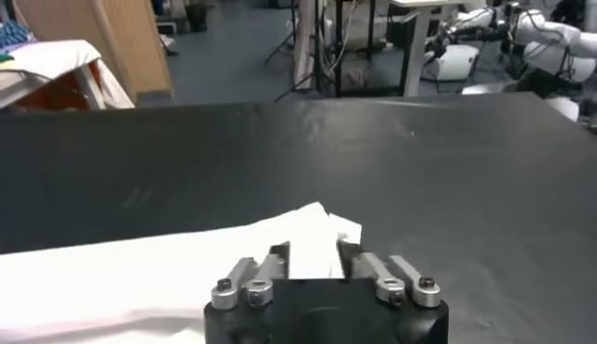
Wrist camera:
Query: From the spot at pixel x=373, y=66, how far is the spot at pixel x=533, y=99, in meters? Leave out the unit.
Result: 2.629
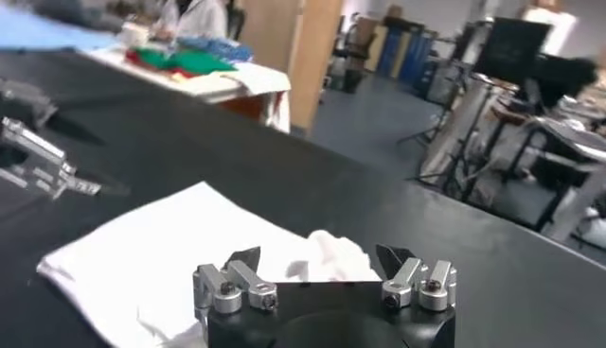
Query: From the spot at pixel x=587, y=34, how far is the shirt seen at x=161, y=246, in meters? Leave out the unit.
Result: 7.303
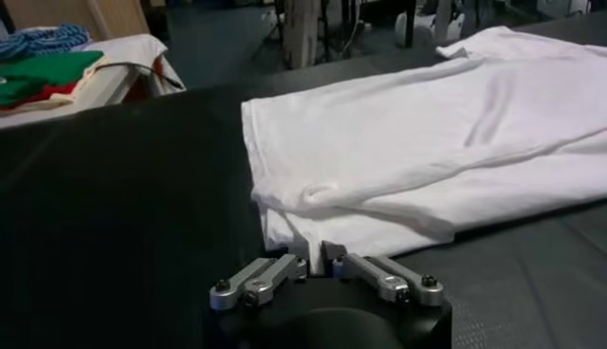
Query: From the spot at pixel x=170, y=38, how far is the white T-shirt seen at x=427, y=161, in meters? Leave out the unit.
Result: 5.012
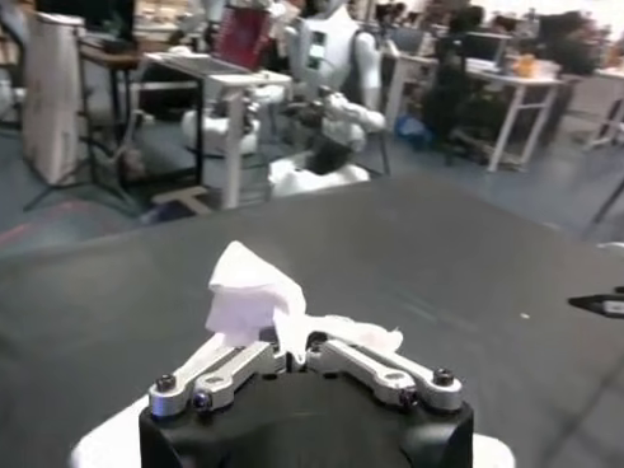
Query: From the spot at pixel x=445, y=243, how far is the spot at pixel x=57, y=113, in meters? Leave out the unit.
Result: 2.172
